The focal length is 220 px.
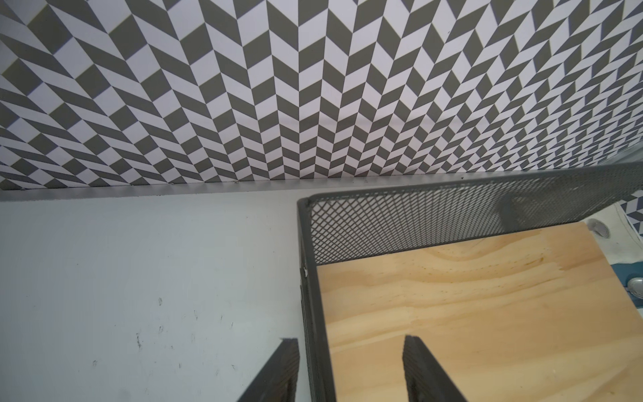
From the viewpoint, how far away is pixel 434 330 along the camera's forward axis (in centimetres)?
17.8

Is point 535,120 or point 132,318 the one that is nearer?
point 132,318

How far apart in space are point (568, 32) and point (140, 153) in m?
0.51

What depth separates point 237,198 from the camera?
0.35 metres

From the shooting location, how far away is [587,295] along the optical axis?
20.2 cm

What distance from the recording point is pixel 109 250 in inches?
11.47

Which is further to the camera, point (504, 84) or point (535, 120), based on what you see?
point (535, 120)

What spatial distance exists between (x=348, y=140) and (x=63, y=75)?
29.8cm

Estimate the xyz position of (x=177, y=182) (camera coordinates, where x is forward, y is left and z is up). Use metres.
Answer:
(0.342, 0.233, 0.035)

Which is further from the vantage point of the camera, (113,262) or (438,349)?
(113,262)

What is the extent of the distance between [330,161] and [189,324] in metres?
0.28

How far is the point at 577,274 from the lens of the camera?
0.21 meters

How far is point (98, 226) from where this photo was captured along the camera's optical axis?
300mm

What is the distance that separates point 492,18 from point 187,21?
27.6 cm

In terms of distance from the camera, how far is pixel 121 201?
0.32m

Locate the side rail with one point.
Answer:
(312, 313)

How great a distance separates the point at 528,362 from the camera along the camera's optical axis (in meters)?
0.17

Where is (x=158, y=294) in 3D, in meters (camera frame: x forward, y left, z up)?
(0.280, 0.215, -0.102)
